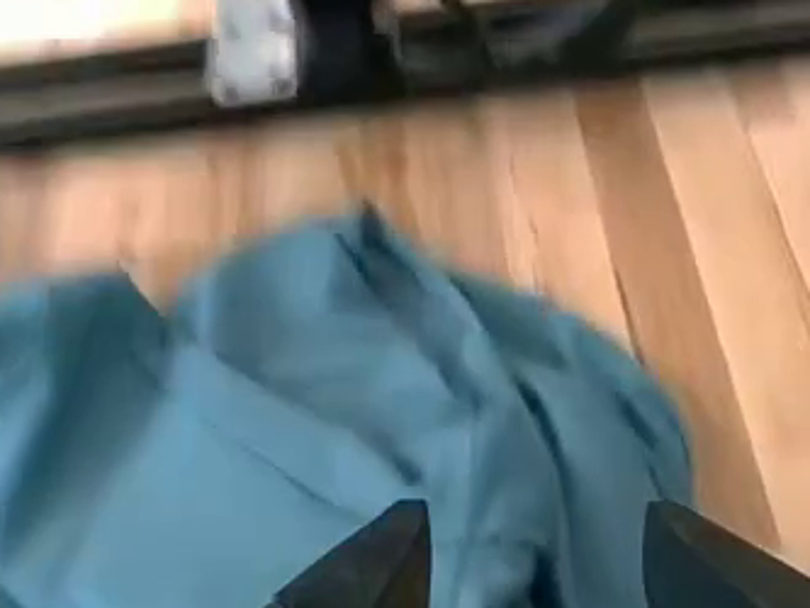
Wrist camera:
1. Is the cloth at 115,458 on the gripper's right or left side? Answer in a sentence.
To bring the tool in line with the cloth at 115,458, nudge it left.
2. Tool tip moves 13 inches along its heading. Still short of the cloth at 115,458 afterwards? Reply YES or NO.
NO
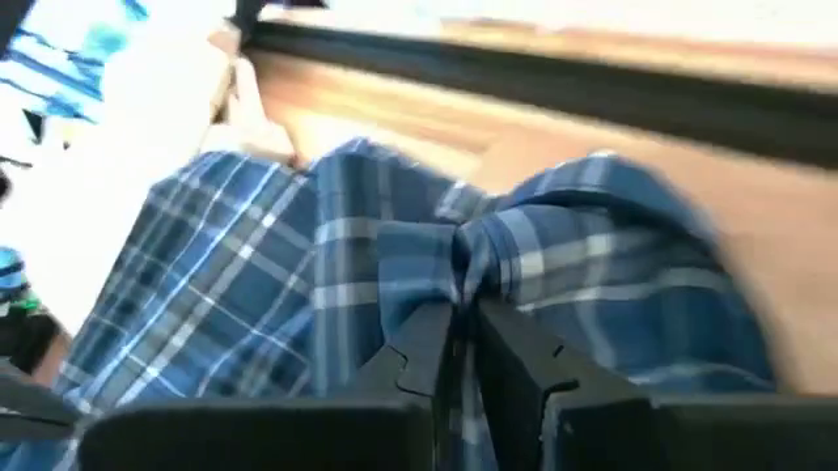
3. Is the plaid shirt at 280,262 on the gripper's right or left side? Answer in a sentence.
To bring the tool in line with the plaid shirt at 280,262, nudge it left.
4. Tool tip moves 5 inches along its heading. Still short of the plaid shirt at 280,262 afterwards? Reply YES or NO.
NO
